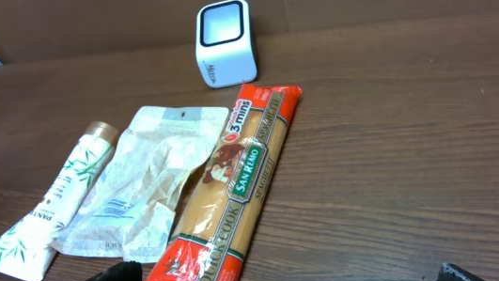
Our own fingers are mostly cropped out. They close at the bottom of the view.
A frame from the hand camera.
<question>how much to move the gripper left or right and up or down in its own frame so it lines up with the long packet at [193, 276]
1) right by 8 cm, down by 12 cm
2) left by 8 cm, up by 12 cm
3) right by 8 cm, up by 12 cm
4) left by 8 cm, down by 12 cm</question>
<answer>4)</answer>
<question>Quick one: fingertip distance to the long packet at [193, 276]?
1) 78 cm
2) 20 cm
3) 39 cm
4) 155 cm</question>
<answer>2)</answer>
